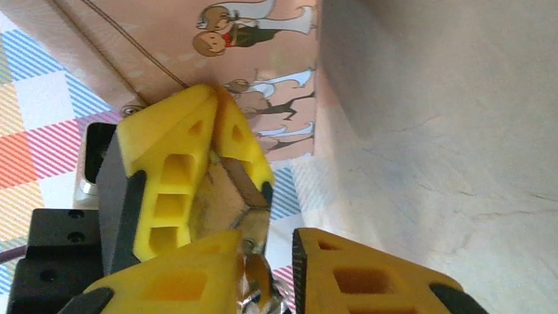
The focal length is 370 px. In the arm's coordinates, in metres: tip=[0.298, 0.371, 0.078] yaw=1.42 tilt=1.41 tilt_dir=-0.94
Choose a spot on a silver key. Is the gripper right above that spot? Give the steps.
Silver key: at (265, 294)
Going straight down, the gripper lands at: (502, 188)
Error right in the image ≈ 0.017 m (as if seen from straight overhead; perspective puts the point's pixel left of the landing spot)
Error up in the image ≈ -0.059 m
Image right, in the arm's axes = (cos(yaw), sin(yaw)) = (cos(1.42), sin(1.42)) = (0.150, 0.989)
Image up, in the arm's axes = (-sin(yaw), cos(yaw)) = (-0.989, 0.150)
Move = error right × image right + error up × image up = 0.017 × (0.150, 0.989) + (-0.059) × (-0.989, 0.150) = (0.061, 0.008) m
Target = tip + move = (0.298, 0.371) + (0.061, 0.008) = (0.359, 0.379) m
Length of the move = √(0.061² + 0.008²) = 0.062 m
Lined up (within 0.02 m)? 0.062 ≥ 0.02, so no
